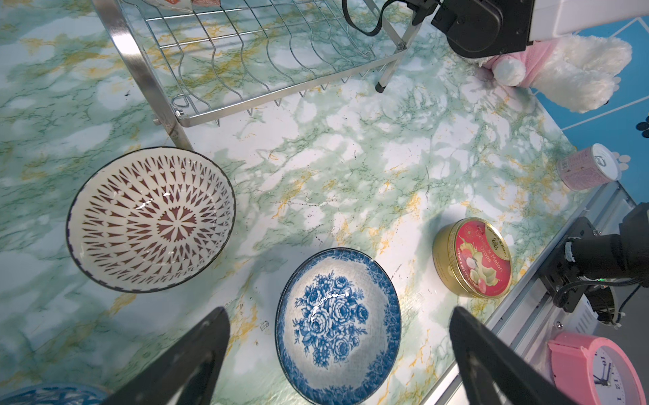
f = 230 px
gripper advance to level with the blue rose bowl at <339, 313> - 10.4 cm
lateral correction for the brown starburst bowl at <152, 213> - left
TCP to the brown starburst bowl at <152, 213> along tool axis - 12.7 cm
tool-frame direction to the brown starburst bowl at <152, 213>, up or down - down
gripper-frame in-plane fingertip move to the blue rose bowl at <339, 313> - right by 0.5 cm, down by 13.8 cm
